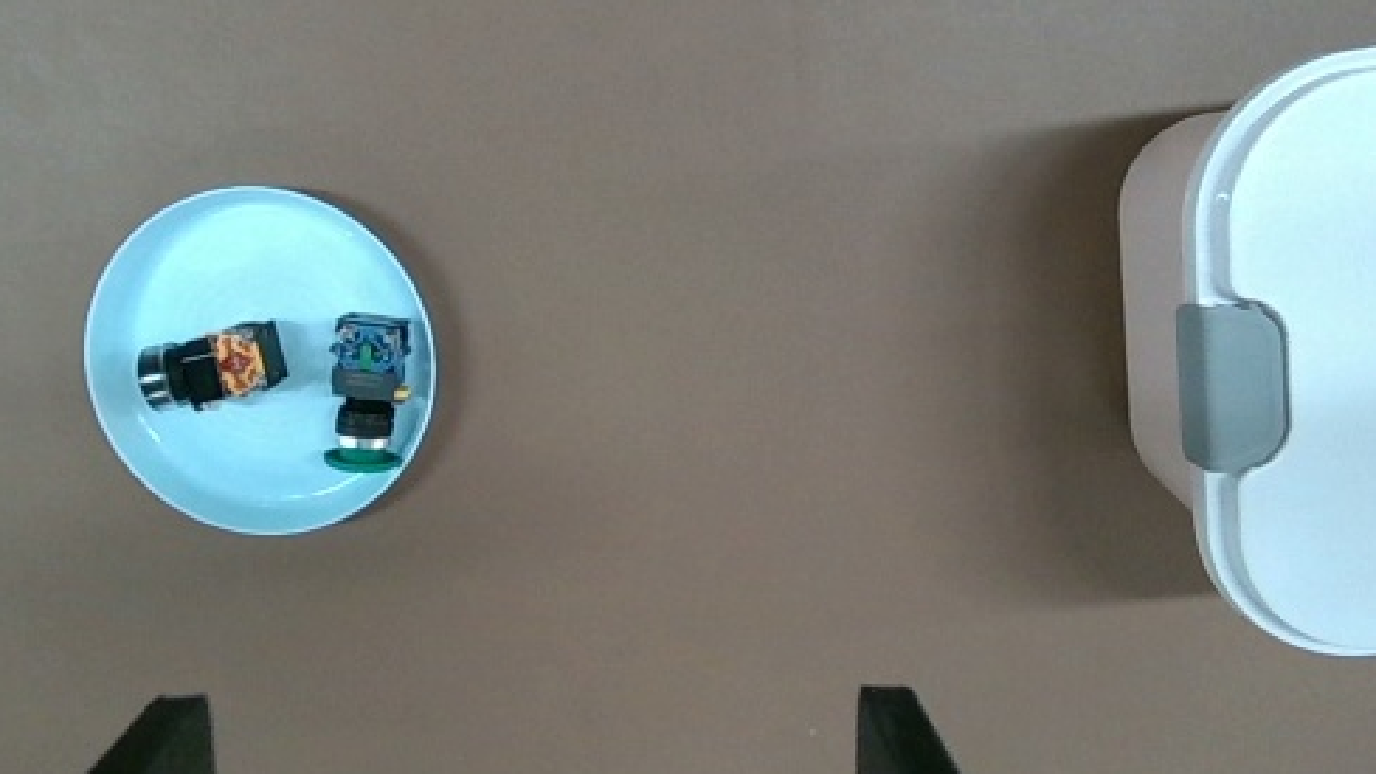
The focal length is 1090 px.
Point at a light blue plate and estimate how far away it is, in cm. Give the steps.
Location: (229, 257)
Edges: (134, 234), (387, 487)
Size in the image = √((387 − 134)² + (487 − 234)²) = 358 px
Actual size ≈ 18.4 cm
Distance from the camera = focal length × actual size ÷ size in the image = 1090 × 18.4 ÷ 358 = 56.0 cm
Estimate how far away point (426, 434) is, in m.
0.58
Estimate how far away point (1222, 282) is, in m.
0.41
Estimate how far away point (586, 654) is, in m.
0.60
